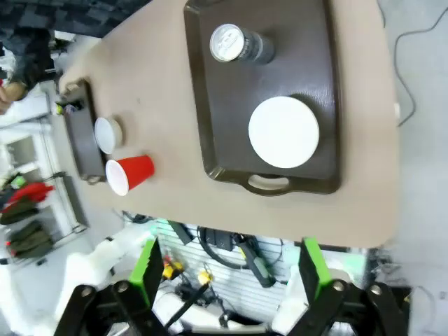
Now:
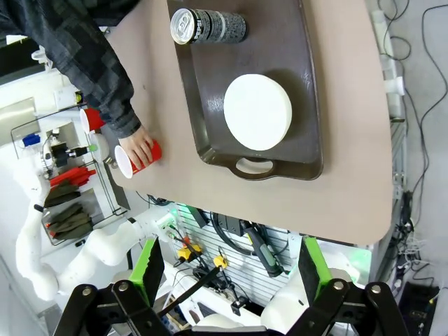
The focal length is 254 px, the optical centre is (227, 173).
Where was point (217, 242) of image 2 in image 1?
[202, 258]
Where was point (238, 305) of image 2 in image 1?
[226, 318]
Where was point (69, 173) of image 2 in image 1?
[28, 189]
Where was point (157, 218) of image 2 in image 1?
[136, 237]
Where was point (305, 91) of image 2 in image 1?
[328, 111]
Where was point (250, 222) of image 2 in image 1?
[243, 237]
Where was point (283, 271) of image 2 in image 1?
[276, 281]
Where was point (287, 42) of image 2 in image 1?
[313, 68]
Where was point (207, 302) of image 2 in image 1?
[190, 318]
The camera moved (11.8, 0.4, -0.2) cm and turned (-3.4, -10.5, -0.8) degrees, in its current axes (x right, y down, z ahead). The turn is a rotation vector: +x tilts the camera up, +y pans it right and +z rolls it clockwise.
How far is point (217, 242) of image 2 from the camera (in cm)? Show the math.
Match in image 1: (202, 258)
Lens distortion: small
Without the rotation = (202, 258) rotated by (3.4, 10.5, 0.8) degrees = (248, 241)
Disparity in x = 248 - 217 = 31 px
Pixels from centre = 248 - 227 = 21 px
Depth = (focal length * move right - pixels from centre * move ahead) / disparity = (254 * 11.8 - 21 * (-0.2)) / 31 = (2997.2 - (-4.2)) / 31 = 3001.4 / 31 = 96.8 cm
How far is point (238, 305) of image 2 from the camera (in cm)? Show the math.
Match in image 1: (226, 318)
Lens distortion: too large to triangulate
Depth: about 95.7 cm
